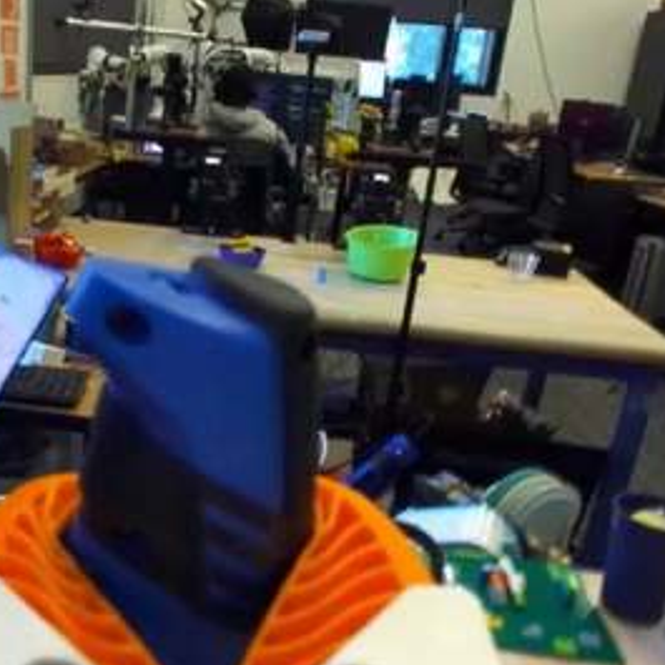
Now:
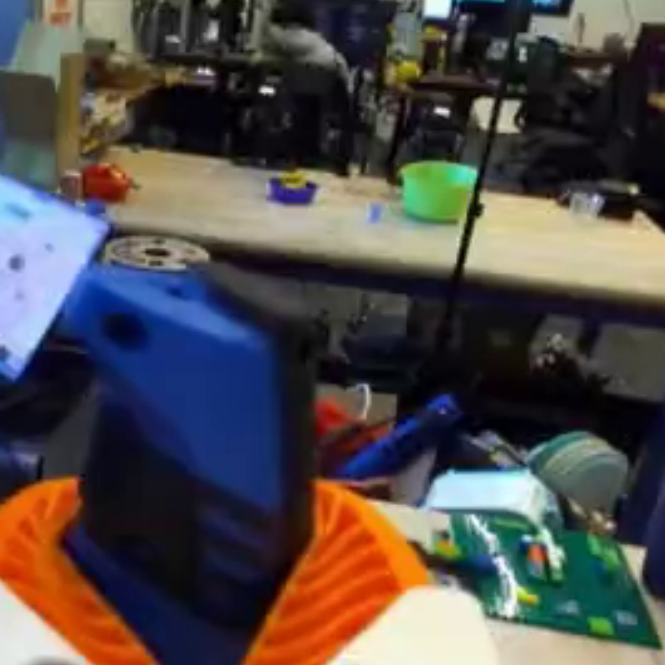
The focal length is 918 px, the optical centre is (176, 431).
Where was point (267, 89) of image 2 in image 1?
[212, 159]
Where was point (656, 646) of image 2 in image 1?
[620, 664]
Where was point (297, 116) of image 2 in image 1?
[243, 186]
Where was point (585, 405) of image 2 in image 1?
[534, 454]
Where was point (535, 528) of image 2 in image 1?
[495, 558]
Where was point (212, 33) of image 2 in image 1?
[157, 112]
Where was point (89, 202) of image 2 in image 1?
[42, 264]
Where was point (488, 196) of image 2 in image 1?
[429, 257]
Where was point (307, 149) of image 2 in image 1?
[253, 219]
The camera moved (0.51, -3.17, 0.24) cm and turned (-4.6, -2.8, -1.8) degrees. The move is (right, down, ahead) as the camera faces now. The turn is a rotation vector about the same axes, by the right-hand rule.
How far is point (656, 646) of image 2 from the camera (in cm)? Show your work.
Same point in image 1: (620, 664)
Lens distortion: small
With the camera's turn undone = (620, 664) rotated by (4.6, 2.8, 1.8) degrees = (662, 606)
Disparity in y = 606 - 646 = -40 px
Pixels from centre = 606 - 431 = 175 px
Depth = (focal length × move down - pixels from centre × move ahead) / disparity = (918 × (-3.17) - 175 × 0.24) / (-40) = (-2910.06 - 42) / (-40) = -2952.06 / (-40) = 73.8 cm
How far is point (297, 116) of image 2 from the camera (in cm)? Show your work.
Same point in image 1: (243, 186)
Lens distortion: small
With the camera's turn undone = (243, 186) rotated by (4.6, 2.8, 1.8) degrees = (300, 107)
Disparity in y = 107 - 116 = -9 px, too small to triangulate
Depth ≈ 309.5 cm
